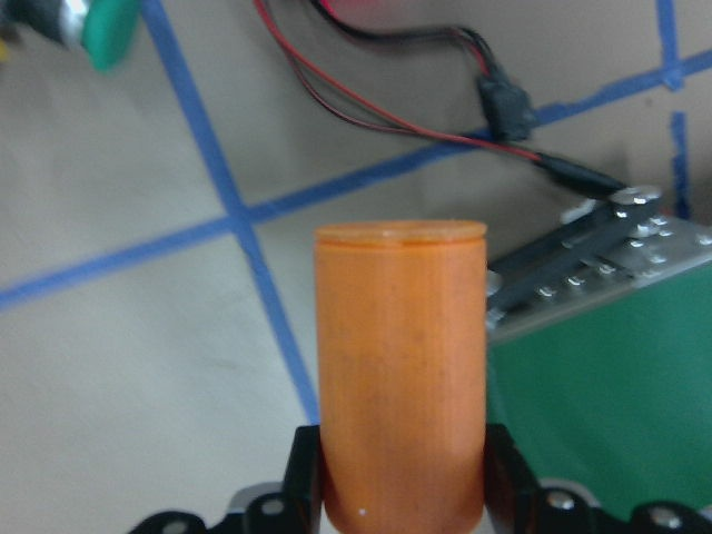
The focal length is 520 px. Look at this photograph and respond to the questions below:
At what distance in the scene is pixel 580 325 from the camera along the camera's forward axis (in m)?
0.231

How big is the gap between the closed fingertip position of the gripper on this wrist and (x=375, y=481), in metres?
0.034

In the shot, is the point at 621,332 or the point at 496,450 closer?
the point at 496,450

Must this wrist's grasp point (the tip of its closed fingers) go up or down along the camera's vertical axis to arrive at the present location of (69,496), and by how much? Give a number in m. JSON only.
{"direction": "down", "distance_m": 0.077}

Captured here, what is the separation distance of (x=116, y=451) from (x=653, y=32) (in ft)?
1.223

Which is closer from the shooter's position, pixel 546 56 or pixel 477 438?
pixel 477 438

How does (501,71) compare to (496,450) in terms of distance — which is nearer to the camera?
(496,450)

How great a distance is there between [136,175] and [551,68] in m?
0.215

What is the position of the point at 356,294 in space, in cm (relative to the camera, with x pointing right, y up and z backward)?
(-0.1, -0.6, -12.4)

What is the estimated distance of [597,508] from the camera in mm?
107

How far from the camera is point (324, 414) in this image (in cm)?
13.7

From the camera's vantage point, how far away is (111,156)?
0.806 feet

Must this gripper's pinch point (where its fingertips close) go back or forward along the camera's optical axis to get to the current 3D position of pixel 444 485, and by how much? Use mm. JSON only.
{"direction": "back", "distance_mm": 33}

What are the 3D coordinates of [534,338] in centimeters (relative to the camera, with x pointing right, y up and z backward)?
(7.8, -3.1, -22.9)

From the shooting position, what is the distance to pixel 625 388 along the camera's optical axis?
24.7cm

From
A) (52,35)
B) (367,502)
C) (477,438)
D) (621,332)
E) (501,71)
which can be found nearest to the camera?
(367,502)

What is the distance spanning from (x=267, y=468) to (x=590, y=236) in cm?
22.8

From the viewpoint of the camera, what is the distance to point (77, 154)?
243 millimetres

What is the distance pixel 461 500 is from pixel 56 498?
0.289 metres

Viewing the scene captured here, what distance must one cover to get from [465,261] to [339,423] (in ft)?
0.169

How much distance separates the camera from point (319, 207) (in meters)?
0.269

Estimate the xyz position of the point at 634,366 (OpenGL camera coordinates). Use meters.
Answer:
(0.130, -0.046, -0.243)

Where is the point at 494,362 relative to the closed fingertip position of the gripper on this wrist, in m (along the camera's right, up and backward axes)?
(0.048, 0.016, -0.070)

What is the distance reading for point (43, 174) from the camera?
0.798ft

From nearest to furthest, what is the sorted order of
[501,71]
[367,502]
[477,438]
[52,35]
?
[367,502]
[477,438]
[52,35]
[501,71]

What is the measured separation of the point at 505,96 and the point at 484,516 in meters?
0.206

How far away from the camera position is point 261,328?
286 millimetres
